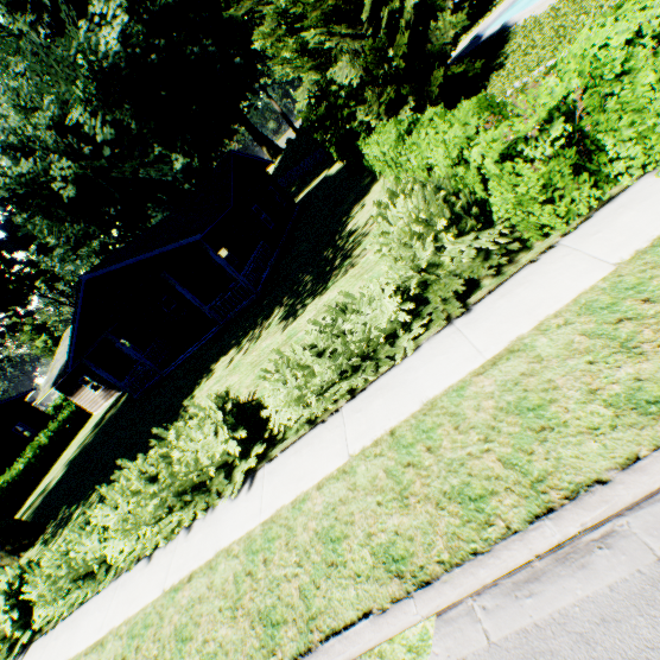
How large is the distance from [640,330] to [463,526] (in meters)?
2.48

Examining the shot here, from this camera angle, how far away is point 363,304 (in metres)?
6.13

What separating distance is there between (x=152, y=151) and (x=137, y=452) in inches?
1001

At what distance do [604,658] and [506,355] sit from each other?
2.79 meters

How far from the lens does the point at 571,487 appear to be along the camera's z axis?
10.0 feet

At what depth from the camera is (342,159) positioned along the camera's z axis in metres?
26.7

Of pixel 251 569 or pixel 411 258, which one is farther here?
pixel 411 258

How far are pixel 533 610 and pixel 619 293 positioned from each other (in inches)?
124

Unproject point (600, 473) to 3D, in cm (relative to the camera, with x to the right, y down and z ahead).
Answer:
(215, 113, 299)

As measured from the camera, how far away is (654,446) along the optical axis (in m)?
2.85

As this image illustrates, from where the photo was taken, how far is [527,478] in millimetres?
3352

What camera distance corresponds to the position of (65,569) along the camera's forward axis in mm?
8262

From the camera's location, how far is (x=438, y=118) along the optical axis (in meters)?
8.38

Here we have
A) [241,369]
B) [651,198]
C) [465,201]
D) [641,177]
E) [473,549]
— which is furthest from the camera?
[241,369]

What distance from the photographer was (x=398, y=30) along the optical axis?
13.6 meters

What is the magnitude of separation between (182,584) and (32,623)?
595cm

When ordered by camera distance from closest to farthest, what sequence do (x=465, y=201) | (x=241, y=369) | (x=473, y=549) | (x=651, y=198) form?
(x=473, y=549)
(x=651, y=198)
(x=465, y=201)
(x=241, y=369)

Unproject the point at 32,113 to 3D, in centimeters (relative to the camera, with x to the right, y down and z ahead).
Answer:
(-2095, -1531, 2710)

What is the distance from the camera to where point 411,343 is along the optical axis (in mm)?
5885

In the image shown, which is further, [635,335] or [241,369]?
[241,369]

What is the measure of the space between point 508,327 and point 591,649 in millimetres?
3225

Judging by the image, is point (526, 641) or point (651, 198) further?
point (651, 198)

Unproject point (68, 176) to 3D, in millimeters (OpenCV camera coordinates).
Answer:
(-18384, -10833, 26986)
